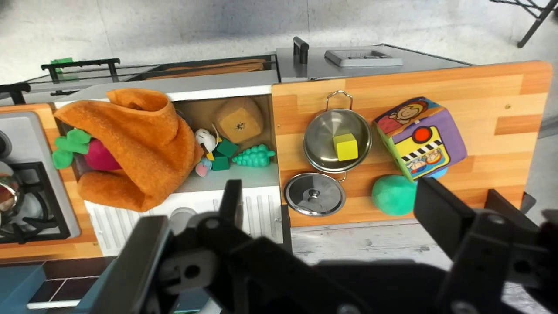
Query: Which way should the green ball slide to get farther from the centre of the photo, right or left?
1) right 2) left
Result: 1
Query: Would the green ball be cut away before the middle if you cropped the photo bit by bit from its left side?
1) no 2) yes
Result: 1
